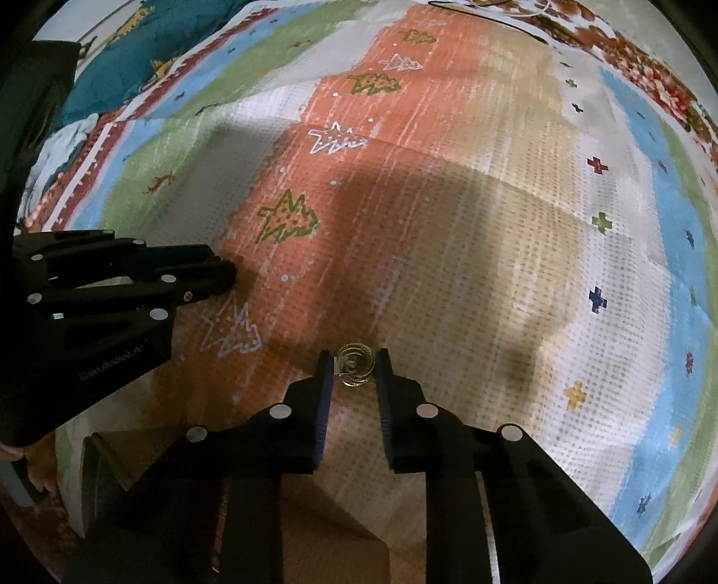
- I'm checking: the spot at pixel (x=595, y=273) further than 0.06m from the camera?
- yep
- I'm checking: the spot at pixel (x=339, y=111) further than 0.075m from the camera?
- yep
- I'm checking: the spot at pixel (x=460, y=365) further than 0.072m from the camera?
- yep
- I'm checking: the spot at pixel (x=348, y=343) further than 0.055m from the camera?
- yep
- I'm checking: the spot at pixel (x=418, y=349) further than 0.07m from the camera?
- yep
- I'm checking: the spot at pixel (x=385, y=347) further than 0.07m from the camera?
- yep
